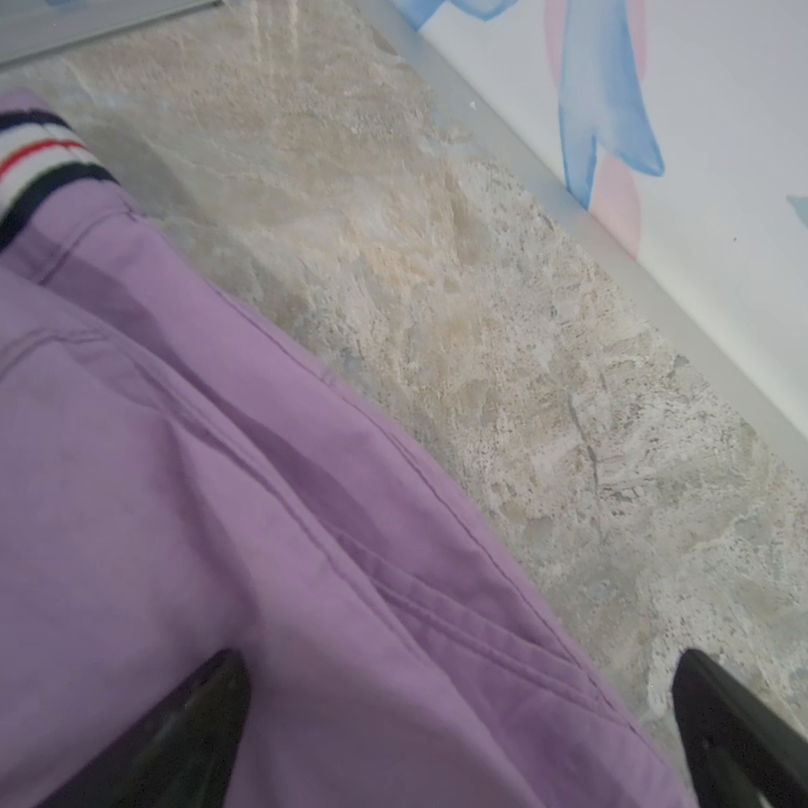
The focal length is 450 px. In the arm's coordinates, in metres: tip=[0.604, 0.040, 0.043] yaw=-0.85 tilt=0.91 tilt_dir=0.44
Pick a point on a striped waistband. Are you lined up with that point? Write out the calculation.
Striped waistband: at (5, 182)
Where the gripper would land if lowered straight down: (432, 656)
Error right in the image ≈ -0.110 m
Error up in the image ≈ 0.097 m
Image right, in the arm's axes = (cos(yaw), sin(yaw)) = (cos(-0.85), sin(-0.85)) = (0.660, -0.751)
Image up, in the arm's axes = (-sin(yaw), cos(yaw)) = (0.751, 0.660)
Move = error right × image right + error up × image up = -0.110 × (0.660, -0.751) + 0.097 × (0.751, 0.660) = (0.000, 0.147) m
Target = tip + move = (0.604, 0.040) + (0.000, 0.147) = (0.604, 0.187) m
Length of the move = √(0.000² + 0.147²) = 0.147 m
Lined up (within 0.02 m)? 0.147 ≥ 0.02, so no
